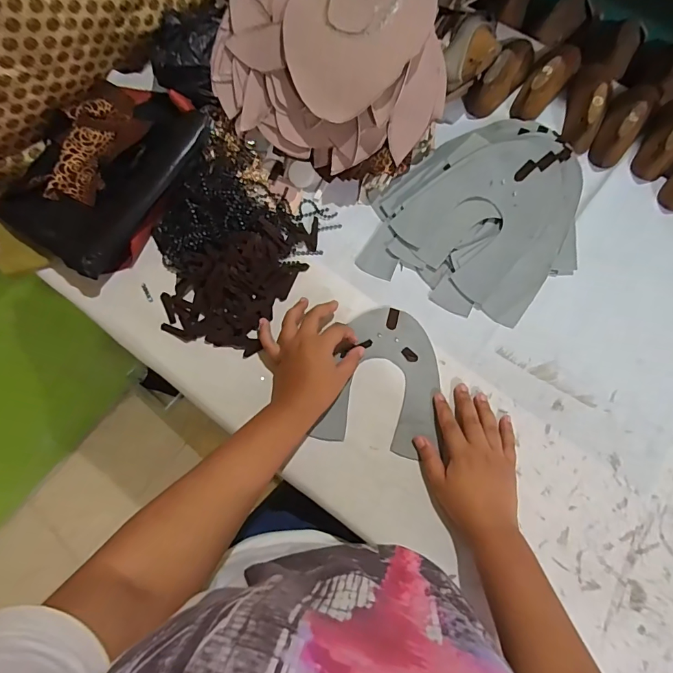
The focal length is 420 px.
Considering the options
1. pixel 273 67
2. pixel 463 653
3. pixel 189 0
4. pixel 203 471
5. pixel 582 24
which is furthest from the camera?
pixel 582 24

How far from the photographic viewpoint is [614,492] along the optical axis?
0.445m

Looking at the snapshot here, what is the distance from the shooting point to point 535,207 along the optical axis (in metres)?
0.499

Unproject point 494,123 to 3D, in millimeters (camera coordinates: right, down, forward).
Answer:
(210, -283, 557)

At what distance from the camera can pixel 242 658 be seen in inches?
6.45

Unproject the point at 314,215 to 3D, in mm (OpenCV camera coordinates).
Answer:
(-28, -155, 539)

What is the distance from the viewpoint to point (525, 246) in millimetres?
499

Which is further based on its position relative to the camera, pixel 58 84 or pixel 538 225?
pixel 58 84

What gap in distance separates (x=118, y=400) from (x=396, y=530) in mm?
1102

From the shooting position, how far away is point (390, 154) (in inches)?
19.87

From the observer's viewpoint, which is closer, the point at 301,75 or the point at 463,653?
the point at 463,653

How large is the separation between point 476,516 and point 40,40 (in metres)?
0.720

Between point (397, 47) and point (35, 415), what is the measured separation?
44.25 inches

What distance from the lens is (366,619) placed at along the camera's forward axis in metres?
0.232

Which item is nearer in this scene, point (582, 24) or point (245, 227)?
point (245, 227)

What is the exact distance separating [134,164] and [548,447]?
0.591 meters

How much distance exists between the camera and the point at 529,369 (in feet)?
1.586

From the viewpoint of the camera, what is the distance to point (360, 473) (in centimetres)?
45.6

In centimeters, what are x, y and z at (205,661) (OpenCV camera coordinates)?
(-5.0, 12.4, 16.0)

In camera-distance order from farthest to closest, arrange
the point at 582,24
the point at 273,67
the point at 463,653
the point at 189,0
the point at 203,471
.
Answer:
the point at 582,24 → the point at 189,0 → the point at 273,67 → the point at 203,471 → the point at 463,653

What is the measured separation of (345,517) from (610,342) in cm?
36.0

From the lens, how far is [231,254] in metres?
0.494

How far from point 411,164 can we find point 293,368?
0.321 meters
